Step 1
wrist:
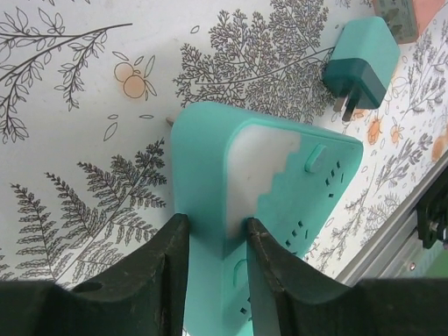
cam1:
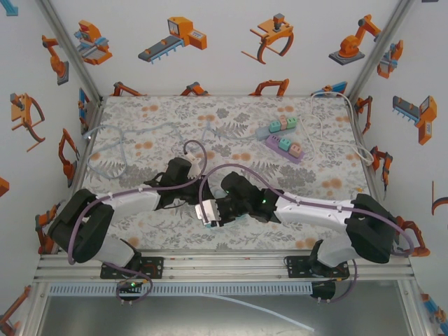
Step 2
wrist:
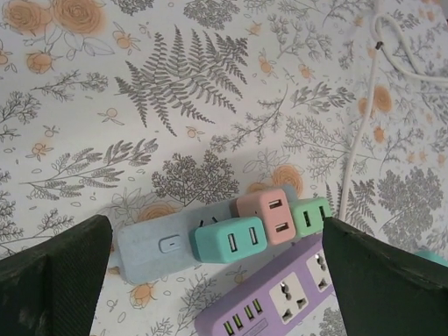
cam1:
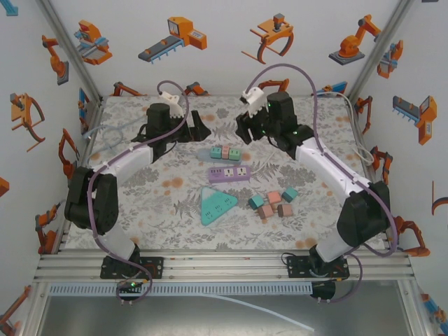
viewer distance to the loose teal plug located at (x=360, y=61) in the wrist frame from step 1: 20.9 cm
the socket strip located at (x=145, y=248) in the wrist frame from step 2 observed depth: 25.0 cm
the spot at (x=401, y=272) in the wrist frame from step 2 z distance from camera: 8.4 cm
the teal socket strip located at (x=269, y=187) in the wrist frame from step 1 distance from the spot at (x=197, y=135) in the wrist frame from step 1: 4.2 cm
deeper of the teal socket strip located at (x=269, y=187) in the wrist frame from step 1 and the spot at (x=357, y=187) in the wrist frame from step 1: the spot at (x=357, y=187) in the wrist frame from step 1
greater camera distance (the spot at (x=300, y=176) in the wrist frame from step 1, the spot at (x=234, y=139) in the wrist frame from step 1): the spot at (x=300, y=176) in the wrist frame from step 1
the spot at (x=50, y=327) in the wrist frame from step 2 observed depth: 9.4 cm
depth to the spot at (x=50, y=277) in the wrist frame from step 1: 14.1 cm
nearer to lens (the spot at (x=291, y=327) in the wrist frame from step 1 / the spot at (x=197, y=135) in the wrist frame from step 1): the spot at (x=291, y=327) in the wrist frame from step 1
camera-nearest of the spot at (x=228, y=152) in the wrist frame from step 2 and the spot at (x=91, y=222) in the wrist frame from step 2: the spot at (x=91, y=222) in the wrist frame from step 2
